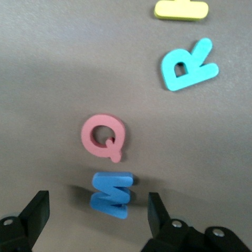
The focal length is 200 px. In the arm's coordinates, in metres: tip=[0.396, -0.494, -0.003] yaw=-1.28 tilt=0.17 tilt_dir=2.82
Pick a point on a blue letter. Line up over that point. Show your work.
Blue letter: at (111, 194)
Going straight down, the gripper lands at: (98, 205)
Error right in the image ≈ 0.010 m
Error up in the image ≈ 0.010 m
Image right, in the arm's axes = (cos(yaw), sin(yaw)) = (cos(-1.28), sin(-1.28)) = (0.287, -0.958)
Image up, in the arm's axes = (-sin(yaw), cos(yaw)) = (0.958, 0.287)
Move = error right * image right + error up * image up = 0.010 * (0.287, -0.958) + 0.010 * (0.958, 0.287) = (0.012, -0.007) m
Goal = tip + move = (0.396, -0.494) + (0.012, -0.007) = (0.408, -0.501) m
Distance to move = sqrt(0.012^2 + (-0.007)^2) = 0.014 m
Already lined up (within 0.02 m)? 0.014 < 0.02, so yes
